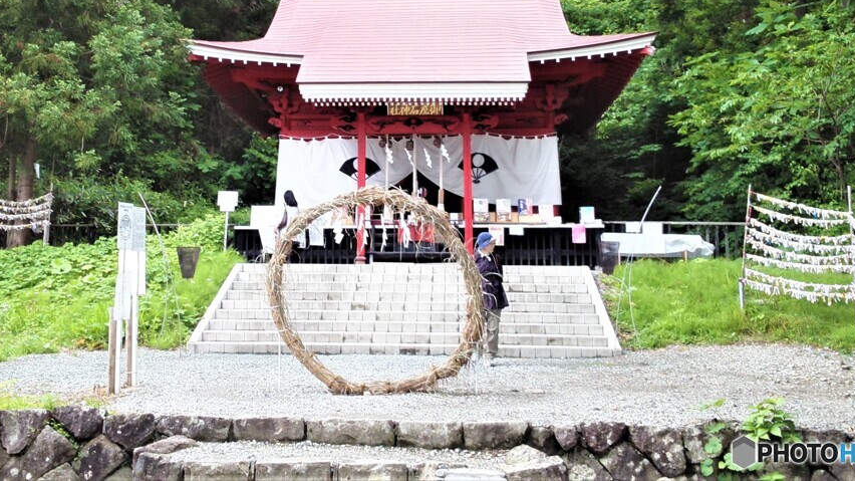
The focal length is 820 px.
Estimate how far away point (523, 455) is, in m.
5.137
